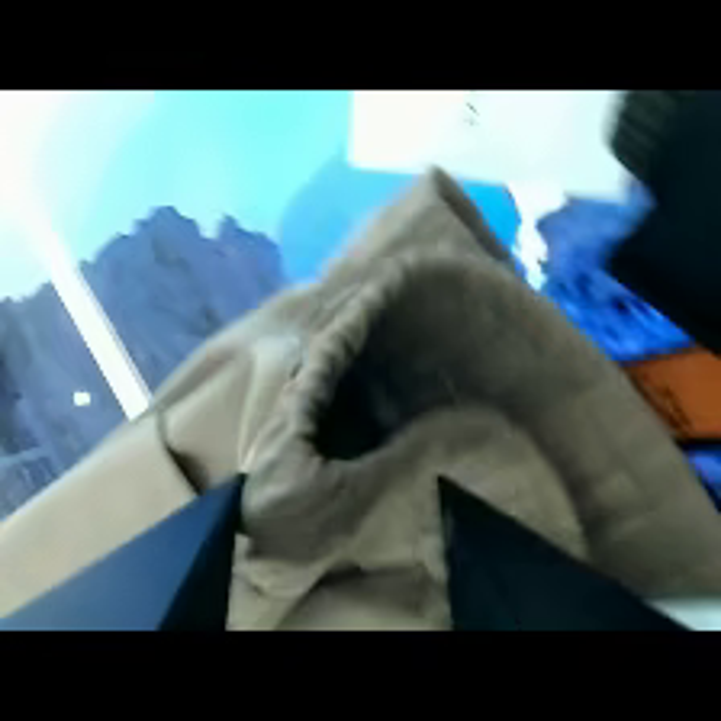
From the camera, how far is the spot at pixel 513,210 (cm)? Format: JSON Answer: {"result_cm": 19.8}
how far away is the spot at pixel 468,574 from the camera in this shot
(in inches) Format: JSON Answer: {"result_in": 5.6}
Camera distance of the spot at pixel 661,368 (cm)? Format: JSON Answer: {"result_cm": 18.2}
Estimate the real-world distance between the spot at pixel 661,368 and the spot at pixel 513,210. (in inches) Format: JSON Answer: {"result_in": 2.2}
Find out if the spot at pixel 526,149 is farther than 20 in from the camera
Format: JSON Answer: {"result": false}
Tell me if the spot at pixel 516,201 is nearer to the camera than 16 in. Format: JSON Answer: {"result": true}
